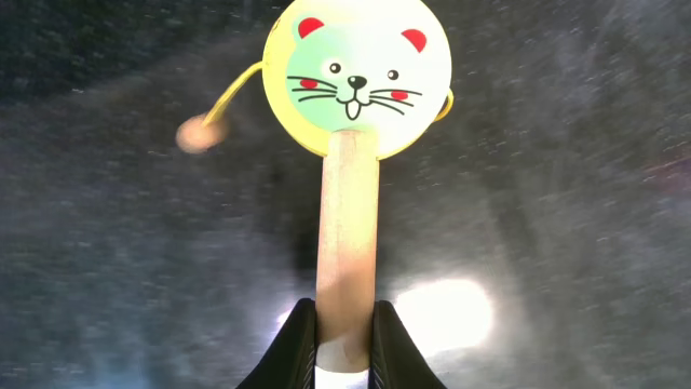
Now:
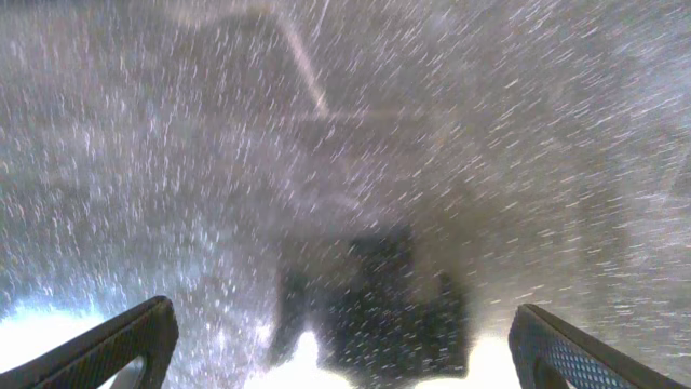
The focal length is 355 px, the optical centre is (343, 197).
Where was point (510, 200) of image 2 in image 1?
[440, 232]
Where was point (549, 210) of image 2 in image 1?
[470, 231]
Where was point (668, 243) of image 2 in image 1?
[557, 229]
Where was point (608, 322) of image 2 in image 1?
[531, 300]
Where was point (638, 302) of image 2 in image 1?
[547, 278]
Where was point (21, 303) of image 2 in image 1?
out of view
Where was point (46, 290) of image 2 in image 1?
out of view
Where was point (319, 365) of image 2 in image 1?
out of view
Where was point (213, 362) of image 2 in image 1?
out of view
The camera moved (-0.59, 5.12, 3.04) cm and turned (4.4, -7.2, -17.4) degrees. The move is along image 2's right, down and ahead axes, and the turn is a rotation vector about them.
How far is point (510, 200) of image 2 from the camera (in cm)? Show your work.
Same point in image 1: (440, 232)
Lens distortion: small
Without the rotation = (440, 232) rotated by (-4.4, 7.2, 17.4) degrees = (471, 298)
Shift in y = 298 - 200 = 98 px
Pixels from centre = 298 - 197 = 101 px
Depth = (focal length * move down - pixels from centre * move ahead) / shift = (355 * 5.12 - 101 * 3.04) / 98 = (1817.6 - 307.04) / 98 = 1510.56 / 98 = 15.4 cm
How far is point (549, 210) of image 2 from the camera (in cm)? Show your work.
Same point in image 1: (470, 231)
Lens distortion: small
Without the rotation = (470, 231) rotated by (-4.4, 7.2, 17.4) degrees = (503, 307)
Shift in y = 307 - 210 = 97 px
Pixels from centre = 307 - 197 = 110 px
Depth = (focal length * move down - pixels from centre * move ahead) / shift = (355 * 5.12 - 110 * 3.04) / 97 = (1817.6 - 334.4) / 97 = 1483.2 / 97 = 15.3 cm
